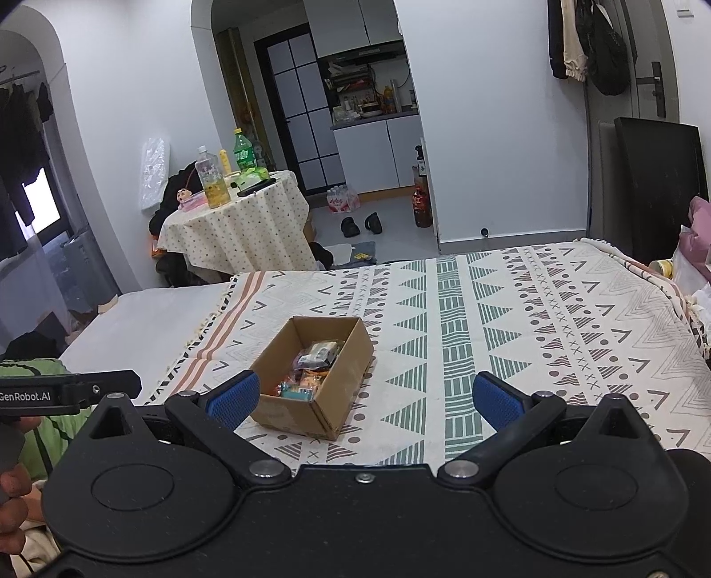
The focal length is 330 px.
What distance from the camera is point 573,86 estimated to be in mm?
1211

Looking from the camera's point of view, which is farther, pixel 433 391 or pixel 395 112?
pixel 395 112

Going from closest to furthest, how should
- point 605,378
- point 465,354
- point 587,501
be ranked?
point 587,501
point 605,378
point 465,354

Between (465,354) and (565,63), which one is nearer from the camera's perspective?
(465,354)

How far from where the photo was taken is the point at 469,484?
5.1 centimetres

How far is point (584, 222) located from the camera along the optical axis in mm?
1616

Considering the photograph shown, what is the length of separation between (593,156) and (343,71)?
2464 mm

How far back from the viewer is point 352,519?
4.4 cm

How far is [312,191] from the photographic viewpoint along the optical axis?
3616 mm

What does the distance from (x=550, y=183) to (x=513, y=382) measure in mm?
1508

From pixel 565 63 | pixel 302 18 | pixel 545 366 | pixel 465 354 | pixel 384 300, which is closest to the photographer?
pixel 545 366

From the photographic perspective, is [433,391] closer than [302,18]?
Yes

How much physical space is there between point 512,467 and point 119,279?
217.3cm

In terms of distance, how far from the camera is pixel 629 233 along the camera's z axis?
27.53 inches

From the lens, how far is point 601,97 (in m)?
1.073

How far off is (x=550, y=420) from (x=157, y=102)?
232.6 cm

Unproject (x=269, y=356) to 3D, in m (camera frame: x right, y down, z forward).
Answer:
(-0.171, 0.113, 0.565)

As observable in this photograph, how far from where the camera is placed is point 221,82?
1.666 metres

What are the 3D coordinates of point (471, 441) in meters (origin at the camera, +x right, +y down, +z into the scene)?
(0.150, 0.211, 0.419)

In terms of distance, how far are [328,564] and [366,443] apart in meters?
0.465

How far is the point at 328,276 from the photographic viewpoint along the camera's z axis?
961mm

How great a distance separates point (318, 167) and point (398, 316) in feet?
10.250

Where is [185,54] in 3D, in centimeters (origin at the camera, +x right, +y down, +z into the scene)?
(-106.4, -140.8, 136.0)
